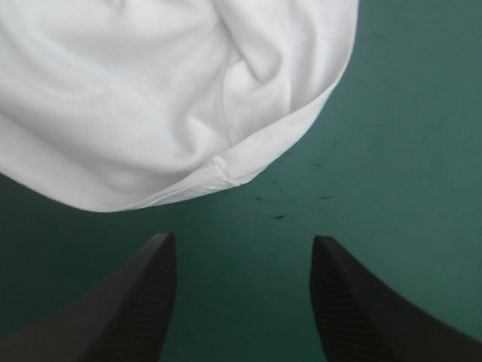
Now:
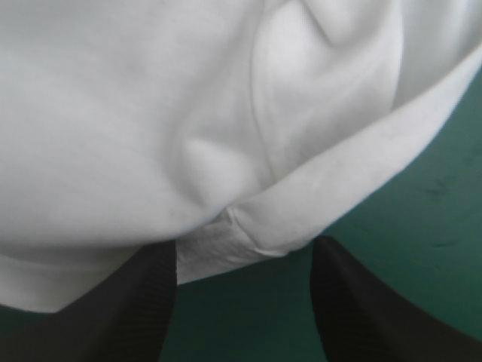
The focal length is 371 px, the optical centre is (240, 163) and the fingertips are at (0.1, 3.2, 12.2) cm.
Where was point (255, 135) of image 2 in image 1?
[223, 118]
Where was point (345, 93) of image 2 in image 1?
[265, 102]
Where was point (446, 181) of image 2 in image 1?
[322, 159]
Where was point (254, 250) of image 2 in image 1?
[225, 180]
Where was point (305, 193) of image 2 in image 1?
[253, 148]
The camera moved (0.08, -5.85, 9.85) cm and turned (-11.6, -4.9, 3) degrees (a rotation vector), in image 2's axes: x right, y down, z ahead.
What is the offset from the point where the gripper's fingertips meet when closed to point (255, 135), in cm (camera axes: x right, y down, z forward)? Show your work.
Match in image 1: (223, 118)
Lens distortion: small
Corrected for the turn = (223, 118) rotated by (11.6, 4.9, -3) degrees = (250, 39)
Disparity in y = 39 - 135 = -96 px
Pixels from centre = 39 - 163 = -124 px
Depth = (focal length × move down - pixels from centre × move ahead) / disparity = (371 × (-5.85) - (-124) × 9.85) / (-96) = (-2170.35 - (-1221.4)) / (-96) = -948.95 / (-96) = 9.9 cm
Right of the camera = (x - centre x) × depth / focal length = (255 - 240) × 9.9 / 371 = 0.4 cm
Down from the camera = (y - centre y) × depth / focal length = (135 - 163) × 9.9 / 371 = -0.7 cm
From the fingertips = (right, down, depth) - fingertips = (0.4, -0.7, 9.9) - (0.1, 3.2, 12.2) = (0.3, -3.9, -2.3) cm
Would the fingertips close on that exact spot? no
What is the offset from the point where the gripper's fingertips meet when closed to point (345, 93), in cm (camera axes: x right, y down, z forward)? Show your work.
Match in image 1: (265, 102)
Lens distortion: small
Corrected for the turn = (265, 102) rotated by (11.6, 4.9, -3) degrees = (294, 18)
Disparity in y = 18 - 93 = -75 px
Pixels from centre = 18 - 163 = -145 px
Depth = (focal length × move down - pixels from centre × move ahead) / disparity = (371 × (-5.85) - (-145) × 9.85) / (-75) = (-2170.35 - (-1428.25)) / (-75) = -742.1 / (-75) = 9.9 cm
Right of the camera = (x - centre x) × depth / focal length = (345 - 240) × 9.9 / 371 = 2.8 cm
Down from the camera = (y - centre y) × depth / focal length = (93 - 163) × 9.9 / 371 = -1.9 cm
From the fingertips = (right, down, depth) - fingertips = (2.8, -1.9, 9.9) - (0.1, 3.2, 12.2) = (2.7, -5.1, -2.3) cm
Would the fingertips close on that exact spot? no
